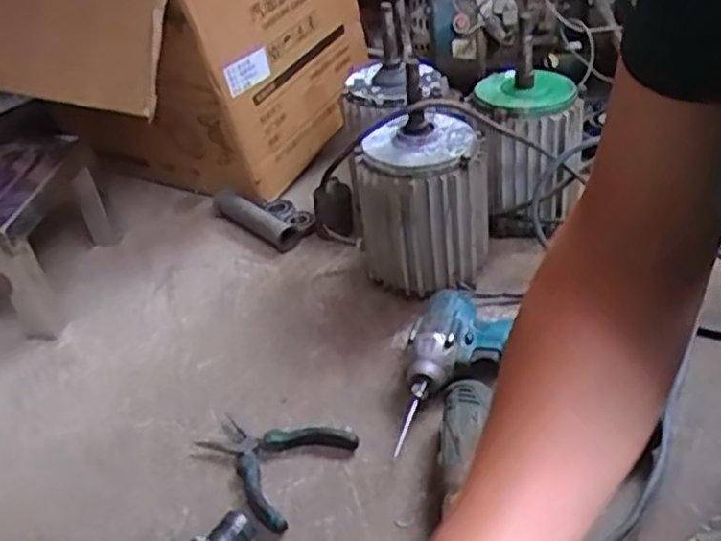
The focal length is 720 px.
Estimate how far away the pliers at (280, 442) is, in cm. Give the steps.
Opposite edges: (194, 444), (359, 444)
Real size across the line of sight ~ 15.5 cm
Apparent size = 359 - 194 = 165 px
Distance from the camera = focal length * real size / apparent size = 720 * 15.5 / 165 = 67.6 cm
